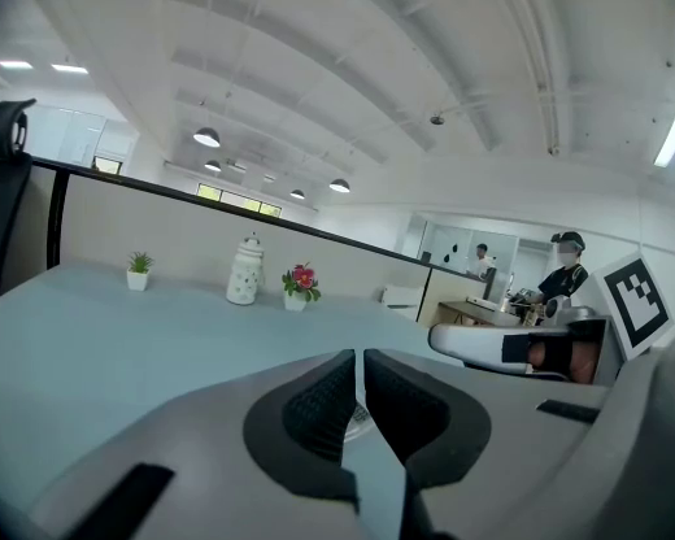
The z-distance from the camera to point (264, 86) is 271.7 cm.
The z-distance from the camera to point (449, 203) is 348.0 cm.
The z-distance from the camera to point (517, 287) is 398.8 cm.
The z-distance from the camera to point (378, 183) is 490.9 cm.
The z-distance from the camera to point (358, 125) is 351.9 cm.
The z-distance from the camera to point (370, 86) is 250.2 cm.
